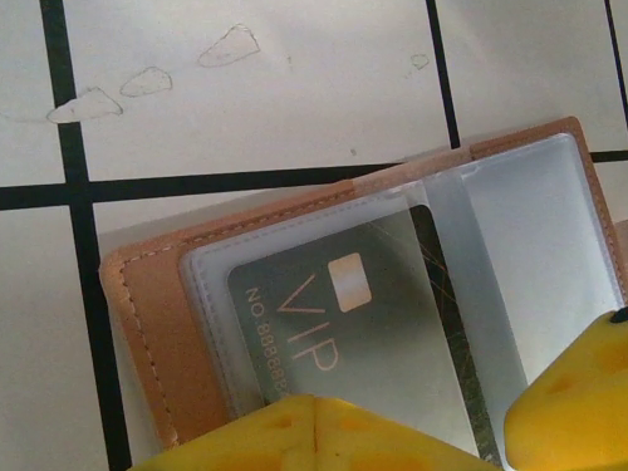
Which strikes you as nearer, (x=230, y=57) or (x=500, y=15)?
(x=230, y=57)

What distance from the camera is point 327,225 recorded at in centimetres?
11.0

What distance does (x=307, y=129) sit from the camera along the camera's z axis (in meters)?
0.116

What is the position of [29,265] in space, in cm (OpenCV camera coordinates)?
(-4.8, 0.5, 8.3)

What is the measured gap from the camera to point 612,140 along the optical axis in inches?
7.37

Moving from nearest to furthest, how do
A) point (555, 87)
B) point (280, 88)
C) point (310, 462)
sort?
point (310, 462)
point (280, 88)
point (555, 87)

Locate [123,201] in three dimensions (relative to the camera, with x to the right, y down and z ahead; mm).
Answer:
(-36, -6, 92)

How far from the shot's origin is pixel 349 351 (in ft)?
0.349

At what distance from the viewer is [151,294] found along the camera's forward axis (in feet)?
0.299

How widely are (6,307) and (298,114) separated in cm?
7.1

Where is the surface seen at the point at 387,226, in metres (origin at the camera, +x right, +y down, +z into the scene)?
(0.017, -0.002, 0.117)

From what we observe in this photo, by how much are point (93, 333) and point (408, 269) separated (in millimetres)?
70

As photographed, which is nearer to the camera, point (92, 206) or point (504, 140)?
point (92, 206)

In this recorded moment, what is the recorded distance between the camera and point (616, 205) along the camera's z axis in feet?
0.601

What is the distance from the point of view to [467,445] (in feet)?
0.397

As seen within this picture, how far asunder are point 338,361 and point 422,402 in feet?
0.084

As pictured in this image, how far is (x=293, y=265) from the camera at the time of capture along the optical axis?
104mm

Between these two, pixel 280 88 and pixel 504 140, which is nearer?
pixel 280 88

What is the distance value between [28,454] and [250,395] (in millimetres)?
39

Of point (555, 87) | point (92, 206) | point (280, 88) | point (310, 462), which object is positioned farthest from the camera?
point (555, 87)

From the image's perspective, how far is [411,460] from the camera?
0.070m
